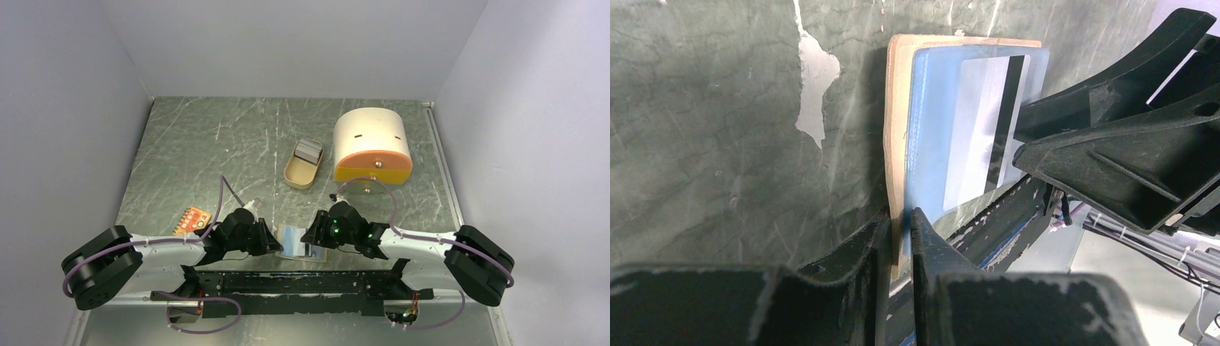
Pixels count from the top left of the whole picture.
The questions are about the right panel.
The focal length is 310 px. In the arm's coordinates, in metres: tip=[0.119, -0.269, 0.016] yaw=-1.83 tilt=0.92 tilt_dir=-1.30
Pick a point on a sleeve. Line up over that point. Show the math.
Sleeve: at (985, 131)
Going straight down, the gripper lands at: (884, 202)
Gap right in the picture ≈ 0.059 m
Gap up in the picture ≈ 0.028 m
Picture right, in the arm's axes = (cos(yaw), sin(yaw)) = (cos(-1.83), sin(-1.83)) = (-0.256, -0.967)
Picture up, in the arm's axes = (-sin(yaw), cos(yaw)) = (0.967, -0.256)
Move = gap right · picture right + gap up · picture up = 0.059 · (-0.256, -0.967) + 0.028 · (0.967, -0.256) = (0.012, -0.064) m
Target = tip + move = (0.119, -0.269) + (0.012, -0.064) = (0.131, -0.333) m
Length of the move = √(0.012² + (-0.064)²) = 0.065 m
Lined up already (within 0.02 m)? 0.065 ≥ 0.02, so no
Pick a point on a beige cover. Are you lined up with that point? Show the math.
Beige cover: at (898, 108)
Going straight down, the gripper lands at: (884, 202)
Gap right in the picture ≈ -0.008 m (measured parallel to the ground, though from here the point appears right of the landing spot)
Gap up in the picture ≈ 0.053 m
Picture right, in the arm's axes = (cos(yaw), sin(yaw)) = (cos(-1.83), sin(-1.83)) = (-0.256, -0.967)
Picture up, in the arm's axes = (-sin(yaw), cos(yaw)) = (0.967, -0.256)
Move = gap right · picture right + gap up · picture up = -0.008 · (-0.256, -0.967) + 0.053 · (0.967, -0.256) = (0.053, -0.006) m
Target = tip + move = (0.119, -0.269) + (0.053, -0.006) = (0.172, -0.275) m
Length of the move = √(0.053² + (-0.006)²) = 0.053 m
Lined up (within 0.02 m)? 0.053 ≥ 0.02, so no
